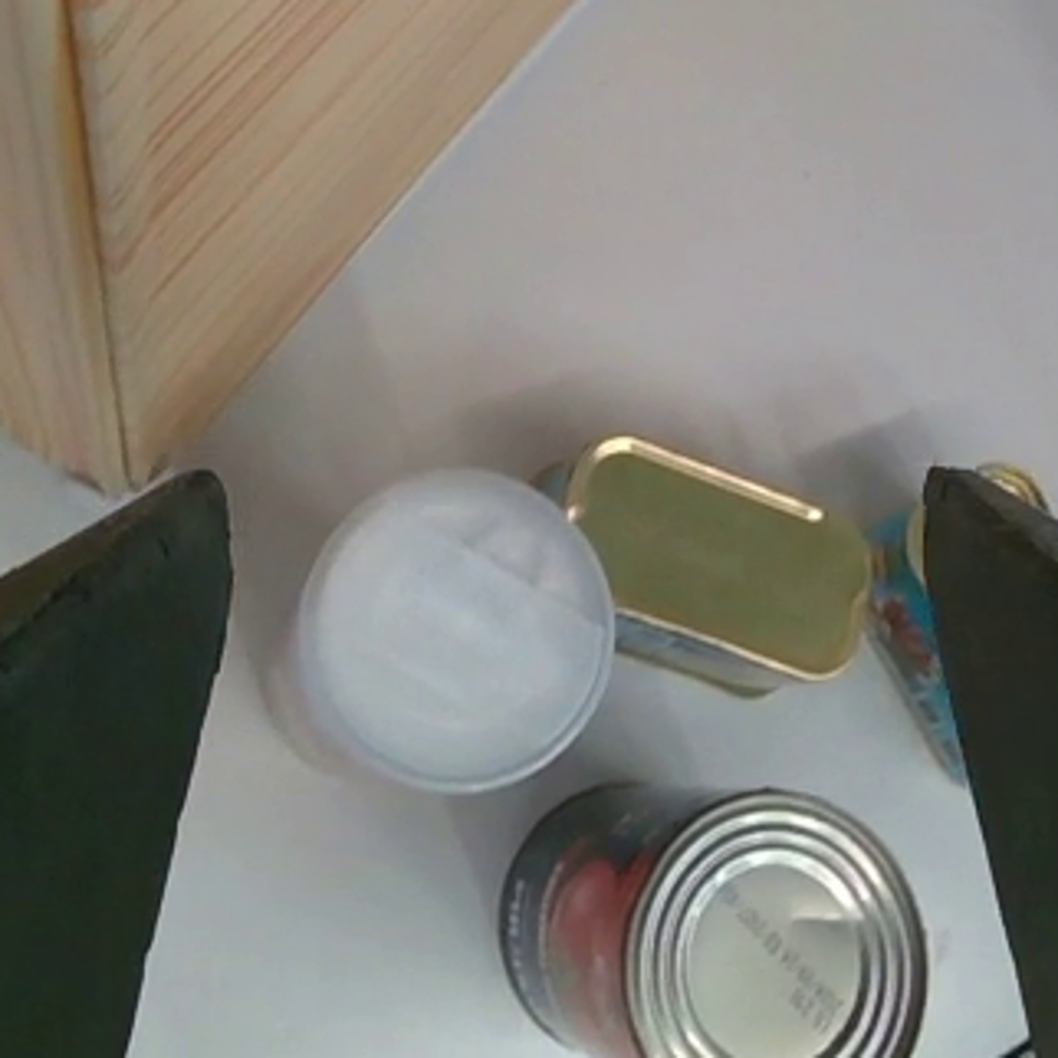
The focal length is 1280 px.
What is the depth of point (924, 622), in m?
0.39
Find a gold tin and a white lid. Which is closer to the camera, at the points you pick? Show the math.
Gold tin: pixel (737, 579), depth ~ 36.4 cm
White lid: pixel (455, 619), depth ~ 26.3 cm
Depths: 26.3 < 36.4
Closer: white lid
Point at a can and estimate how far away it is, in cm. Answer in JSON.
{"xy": [717, 941], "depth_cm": 27.6}
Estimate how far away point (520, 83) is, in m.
0.45
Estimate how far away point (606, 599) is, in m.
0.28
